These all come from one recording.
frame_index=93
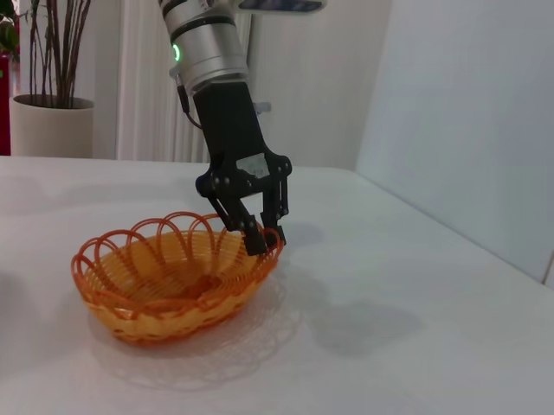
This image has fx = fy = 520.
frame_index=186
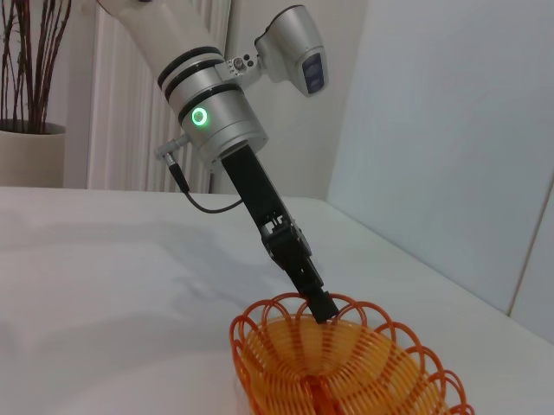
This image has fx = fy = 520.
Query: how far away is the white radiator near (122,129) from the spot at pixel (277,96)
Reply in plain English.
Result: approx 66.7 centimeters
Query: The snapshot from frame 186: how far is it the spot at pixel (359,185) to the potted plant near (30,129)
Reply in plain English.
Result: That's roughly 155.3 centimeters.
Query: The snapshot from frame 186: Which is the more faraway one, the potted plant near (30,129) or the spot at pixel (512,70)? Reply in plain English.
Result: My answer is the potted plant near (30,129).
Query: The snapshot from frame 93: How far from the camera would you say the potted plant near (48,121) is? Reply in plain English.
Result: Roughly 176.2 centimeters from the viewpoint.
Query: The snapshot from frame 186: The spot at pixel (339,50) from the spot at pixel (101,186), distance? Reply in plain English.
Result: It comes to 107.6 centimeters.
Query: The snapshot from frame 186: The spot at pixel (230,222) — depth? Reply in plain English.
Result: It's roughly 69.9 centimeters from the lens.
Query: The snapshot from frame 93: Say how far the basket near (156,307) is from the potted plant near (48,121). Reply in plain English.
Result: Somewhere around 163.6 centimeters.
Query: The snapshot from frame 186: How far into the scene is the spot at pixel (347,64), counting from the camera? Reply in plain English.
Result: Looks like 126.0 centimeters.
